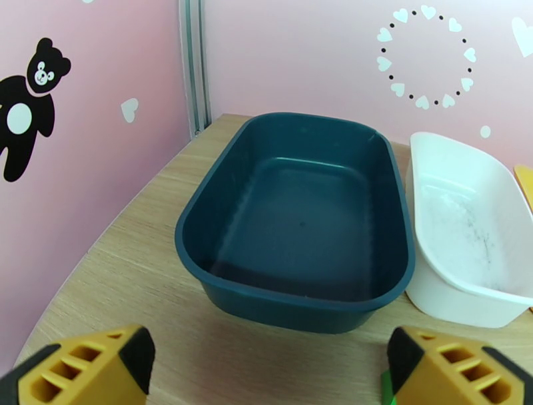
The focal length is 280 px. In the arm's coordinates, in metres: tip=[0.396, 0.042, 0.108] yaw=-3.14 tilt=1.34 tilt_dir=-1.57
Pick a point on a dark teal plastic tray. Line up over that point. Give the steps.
Dark teal plastic tray: at (295, 235)
Where the gripper would land: (271, 395)
Offset right in the image ≈ 0.023 m
Offset up in the image ≈ 0.148 m
Image right, in the arm's axes = (cos(yaw), sin(yaw)) = (cos(-3.14), sin(-3.14)) = (-1.000, -0.002)
Image up, in the arm's axes = (-sin(yaw), cos(yaw)) = (0.002, -1.000)
Move = offset right * image right + offset up * image up = 0.023 * (-1.000, -0.002) + 0.148 * (0.002, -1.000) = (-0.023, -0.148) m
Goal = tip + move = (0.396, 0.042) + (-0.023, -0.148) = (0.373, -0.106) m
Length of the move = sqrt((-0.023)^2 + (-0.148)^2) = 0.150 m
Lined up before moving (within 0.02 m)? 0.150 >= 0.02, so no
